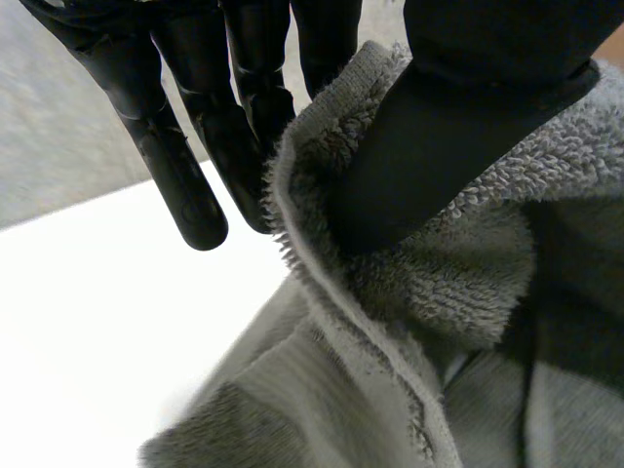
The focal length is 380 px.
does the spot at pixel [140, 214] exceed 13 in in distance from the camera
yes
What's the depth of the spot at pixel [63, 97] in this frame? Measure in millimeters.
573 mm
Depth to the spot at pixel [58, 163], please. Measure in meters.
0.596 m
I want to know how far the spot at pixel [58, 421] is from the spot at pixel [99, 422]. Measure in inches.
1.3 in
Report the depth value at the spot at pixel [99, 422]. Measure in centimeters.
30.6 cm
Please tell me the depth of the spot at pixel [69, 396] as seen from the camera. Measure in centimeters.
32.3 cm
